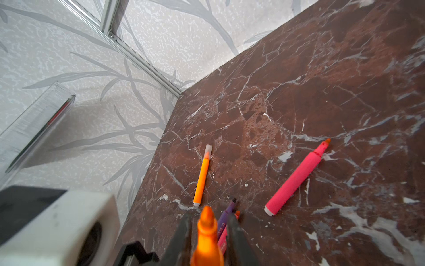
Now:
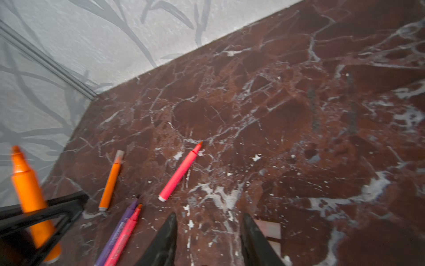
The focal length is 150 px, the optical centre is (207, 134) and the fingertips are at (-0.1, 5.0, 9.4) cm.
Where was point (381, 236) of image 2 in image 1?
out of view
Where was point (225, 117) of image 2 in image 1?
[373, 100]
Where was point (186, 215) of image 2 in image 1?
[314, 248]
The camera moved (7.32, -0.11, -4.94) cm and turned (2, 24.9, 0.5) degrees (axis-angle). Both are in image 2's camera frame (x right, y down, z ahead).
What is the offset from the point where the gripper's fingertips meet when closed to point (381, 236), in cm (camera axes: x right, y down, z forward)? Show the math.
Same point in image 1: out of view, so can't triangulate
Estimated depth ≈ 14.9 cm
Right of the camera ≈ 17.5 cm
Down from the camera ≈ 9.6 cm
From the fingertips = (right, down, depth) - fingertips = (17.5, 9.6, 14.9) - (-0.1, 5.0, 9.4) = (17.6, 4.6, 5.5) cm
Between the fingers? no
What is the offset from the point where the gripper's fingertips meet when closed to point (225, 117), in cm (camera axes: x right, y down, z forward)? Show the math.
Same point in image 1: (373, 100)
Lens distortion: small
Without the rotation = (373, 100) rotated by (-2, -24.9, -0.5) degrees = (270, 113)
Shift in x = 270 - 225 = 45 px
Pixels from centre = 270 - 207 = 63 px
Depth = (focal length × move right - pixels from centre × move ahead) / shift = (150 × 7.32 - 63 × (-4.94)) / 45 = (1098 - (-311.22)) / 45 = 1409.22 / 45 = 31.3 cm
Right of the camera ≈ 3.8 cm
Down from the camera ≈ -3.2 cm
From the fingertips = (right, down, depth) - fingertips = (3.8, -3.2, 31.3) - (-0.1, 5.0, 9.4) = (3.9, -8.2, 21.9) cm
Between the fingers? no
